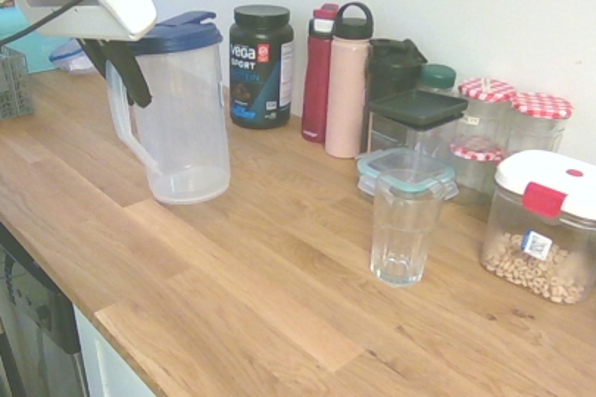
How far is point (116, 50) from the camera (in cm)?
61.2
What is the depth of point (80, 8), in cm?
56.3
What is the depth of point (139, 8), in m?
0.536
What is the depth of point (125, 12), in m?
0.528
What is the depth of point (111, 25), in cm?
55.1
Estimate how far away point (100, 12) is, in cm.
54.5
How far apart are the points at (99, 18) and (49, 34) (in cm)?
12.7
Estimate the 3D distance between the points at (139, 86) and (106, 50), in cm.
5.8
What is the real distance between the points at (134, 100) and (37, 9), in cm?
13.8
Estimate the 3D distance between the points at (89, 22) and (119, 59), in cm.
5.6
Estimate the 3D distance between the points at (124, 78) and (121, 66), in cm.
1.4
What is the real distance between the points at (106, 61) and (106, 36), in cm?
5.8
